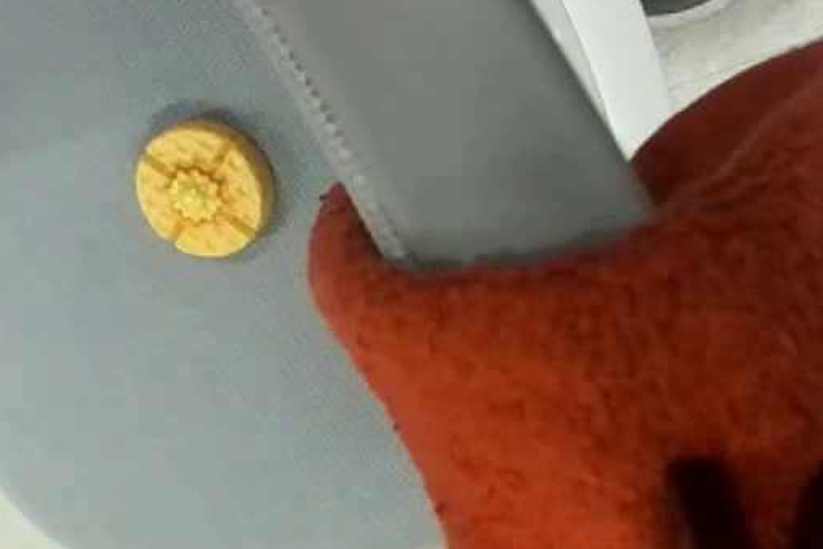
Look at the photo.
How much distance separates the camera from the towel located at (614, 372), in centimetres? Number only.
15

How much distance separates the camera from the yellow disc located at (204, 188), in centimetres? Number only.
64

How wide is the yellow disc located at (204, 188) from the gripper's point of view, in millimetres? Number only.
78

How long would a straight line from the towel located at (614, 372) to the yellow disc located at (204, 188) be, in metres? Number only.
0.54

